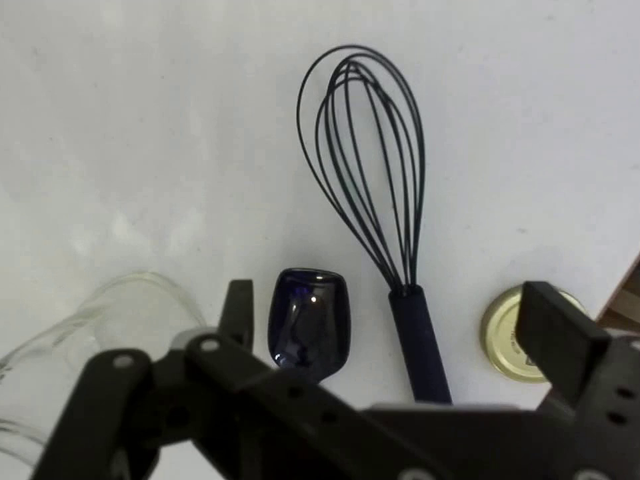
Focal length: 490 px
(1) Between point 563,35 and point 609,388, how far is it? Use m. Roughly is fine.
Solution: about 0.26 m
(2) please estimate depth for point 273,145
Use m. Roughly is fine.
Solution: about 0.31 m
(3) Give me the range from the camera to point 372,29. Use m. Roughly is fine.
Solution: about 0.29 m
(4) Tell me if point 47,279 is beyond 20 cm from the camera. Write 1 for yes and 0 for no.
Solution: 1
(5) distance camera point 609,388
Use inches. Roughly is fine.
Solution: about 4 in
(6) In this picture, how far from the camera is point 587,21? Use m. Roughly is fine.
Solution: about 0.29 m
